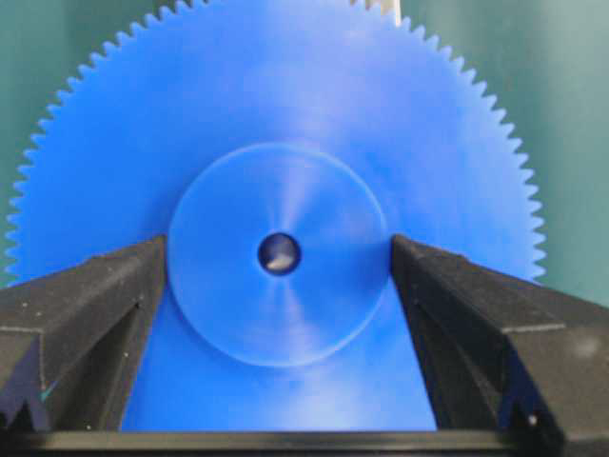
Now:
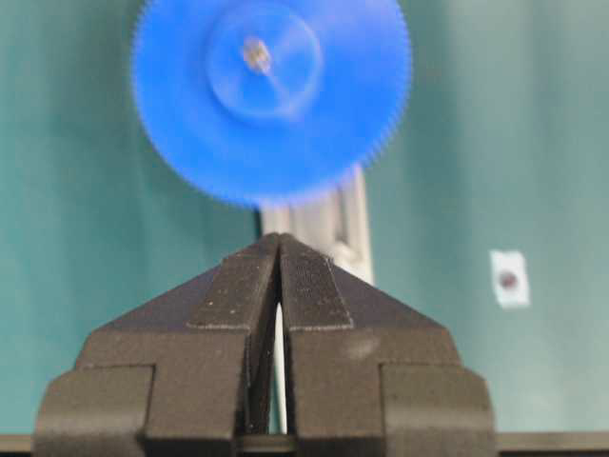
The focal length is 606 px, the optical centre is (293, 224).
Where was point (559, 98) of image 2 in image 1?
out of view
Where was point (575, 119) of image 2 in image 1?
out of view
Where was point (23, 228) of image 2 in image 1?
out of view
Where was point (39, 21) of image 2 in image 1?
out of view
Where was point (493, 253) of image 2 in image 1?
out of view
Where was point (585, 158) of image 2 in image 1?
out of view
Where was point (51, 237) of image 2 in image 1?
out of view
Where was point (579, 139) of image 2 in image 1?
out of view
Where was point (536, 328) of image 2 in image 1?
out of view
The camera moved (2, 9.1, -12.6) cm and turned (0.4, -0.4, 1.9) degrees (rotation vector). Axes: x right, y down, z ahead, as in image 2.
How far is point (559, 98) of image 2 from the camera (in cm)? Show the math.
Match in image 1: out of view, so can't triangulate
Estimated depth ≈ 35.3 cm
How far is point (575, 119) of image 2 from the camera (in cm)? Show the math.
Match in image 1: out of view, so can't triangulate
Estimated depth ≈ 35.2 cm
